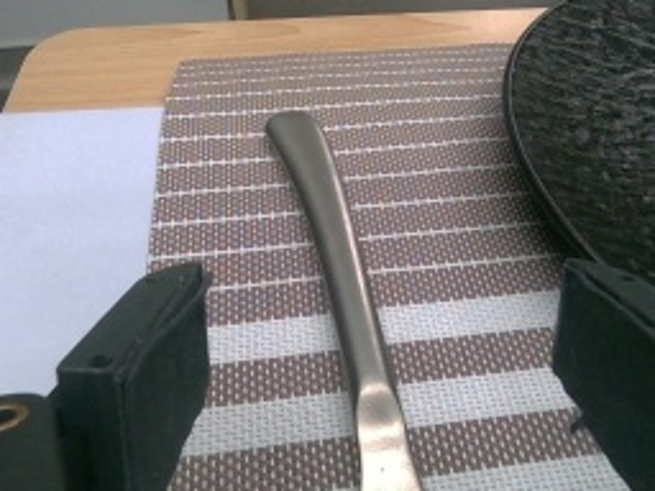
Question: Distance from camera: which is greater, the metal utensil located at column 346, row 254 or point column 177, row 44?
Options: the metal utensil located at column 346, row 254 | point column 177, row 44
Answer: point column 177, row 44

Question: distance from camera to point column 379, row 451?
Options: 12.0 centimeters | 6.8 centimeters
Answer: 12.0 centimeters

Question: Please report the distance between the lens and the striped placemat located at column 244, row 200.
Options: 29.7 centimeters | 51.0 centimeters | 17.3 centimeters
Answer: 17.3 centimeters

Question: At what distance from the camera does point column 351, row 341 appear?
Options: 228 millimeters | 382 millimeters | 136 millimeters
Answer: 136 millimeters

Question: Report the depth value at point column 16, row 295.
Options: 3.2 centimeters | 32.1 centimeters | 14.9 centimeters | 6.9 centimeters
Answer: 14.9 centimeters

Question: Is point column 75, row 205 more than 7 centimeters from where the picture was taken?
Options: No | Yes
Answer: Yes

